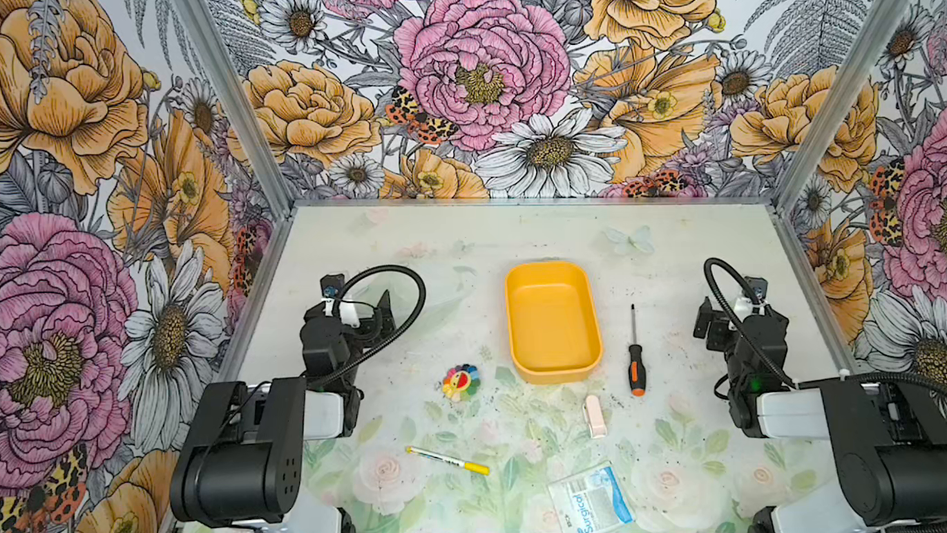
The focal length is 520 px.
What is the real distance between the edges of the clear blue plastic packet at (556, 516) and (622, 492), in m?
0.110
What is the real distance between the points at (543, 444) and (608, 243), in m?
0.480
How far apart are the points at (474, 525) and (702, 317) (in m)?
0.493
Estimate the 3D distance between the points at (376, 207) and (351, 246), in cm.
13.6
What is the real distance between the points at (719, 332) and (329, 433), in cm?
61.5
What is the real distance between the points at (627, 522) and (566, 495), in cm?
9.9
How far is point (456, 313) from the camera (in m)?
1.034
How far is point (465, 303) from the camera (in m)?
1.068
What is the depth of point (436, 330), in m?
1.026
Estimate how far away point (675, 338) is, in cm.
101.9
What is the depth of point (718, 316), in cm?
85.9
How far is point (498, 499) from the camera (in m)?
0.824
